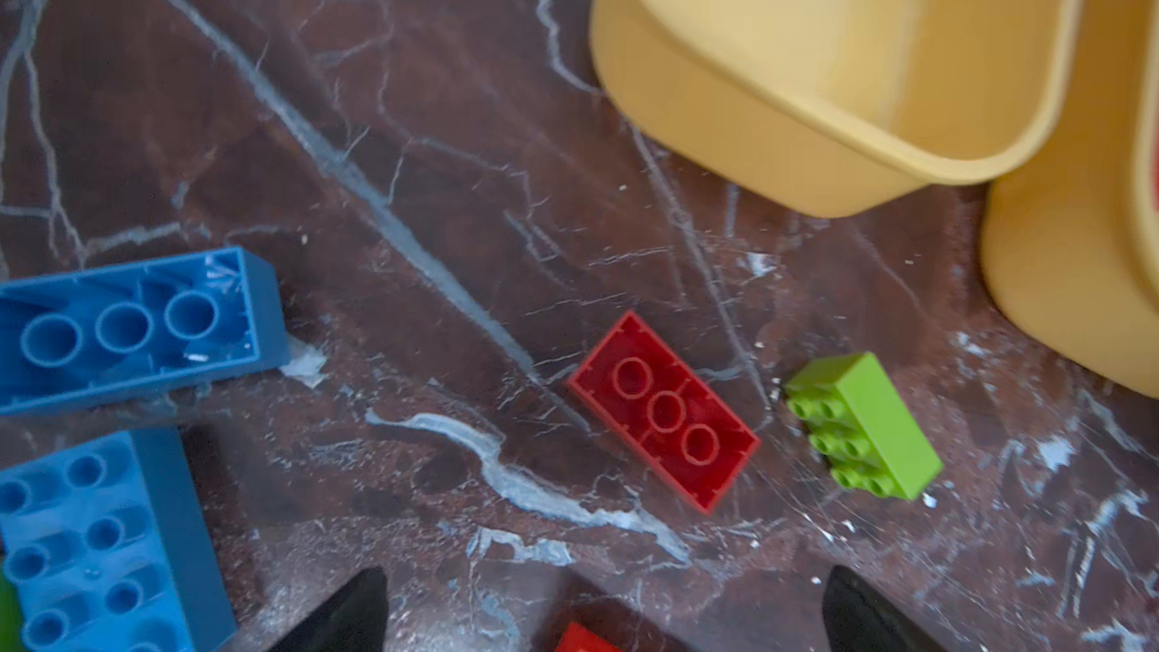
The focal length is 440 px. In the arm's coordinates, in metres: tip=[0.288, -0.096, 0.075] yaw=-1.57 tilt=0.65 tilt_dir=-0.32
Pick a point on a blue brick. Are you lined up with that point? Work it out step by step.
Blue brick: at (97, 336)
Going straight down, the gripper lands at: (556, 521)
Error right in the image ≈ -0.132 m
Error up in the image ≈ 0.058 m
Image right, in the arm's axes = (cos(yaw), sin(yaw)) = (cos(-1.57), sin(-1.57)) = (0.001, -1.000)
Image up, in the arm's axes = (-sin(yaw), cos(yaw)) = (1.000, 0.001)
Move = error right × image right + error up × image up = -0.132 × (0.001, -1.000) + 0.058 × (1.000, 0.001) = (0.058, 0.132) m
Goal = tip + move = (0.288, -0.096) + (0.058, 0.132) = (0.346, 0.036) m
Length of the move = √(0.058² + 0.132²) = 0.144 m
Lined up (within 0.02 m)? 0.144 ≥ 0.02, so no
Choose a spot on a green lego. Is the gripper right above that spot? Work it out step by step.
Green lego: at (874, 446)
Going straight down, the gripper lands at: (556, 521)
Error right in the image ≈ 0.109 m
Error up in the image ≈ 0.025 m
Image right, in the arm's axes = (cos(yaw), sin(yaw)) = (cos(-1.57), sin(-1.57)) = (0.001, -1.000)
Image up, in the arm's axes = (-sin(yaw), cos(yaw)) = (1.000, 0.001)
Move = error right × image right + error up × image up = 0.109 × (0.001, -1.000) + 0.025 × (1.000, 0.001) = (0.025, -0.109) m
Goal = tip + move = (0.288, -0.096) + (0.025, -0.109) = (0.313, -0.205) m
Length of the move = √(0.025² + (-0.109)²) = 0.112 m
Lined up (within 0.02 m)? 0.112 ≥ 0.02, so no
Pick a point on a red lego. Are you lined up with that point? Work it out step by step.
Red lego: at (638, 385)
Going straight down, the gripper lands at: (556, 521)
Error right in the image ≈ 0.026 m
Error up in the image ≈ 0.046 m
Image right, in the arm's axes = (cos(yaw), sin(yaw)) = (cos(-1.57), sin(-1.57)) = (0.001, -1.000)
Image up, in the arm's axes = (-sin(yaw), cos(yaw)) = (1.000, 0.001)
Move = error right × image right + error up × image up = 0.026 × (0.001, -1.000) + 0.046 × (1.000, 0.001) = (0.046, -0.026) m
Goal = tip + move = (0.288, -0.096) + (0.046, -0.026) = (0.334, -0.122) m
Length of the move = √(0.046² + (-0.026)²) = 0.053 m
Lined up (within 0.02 m)? 0.053 ≥ 0.02, so no
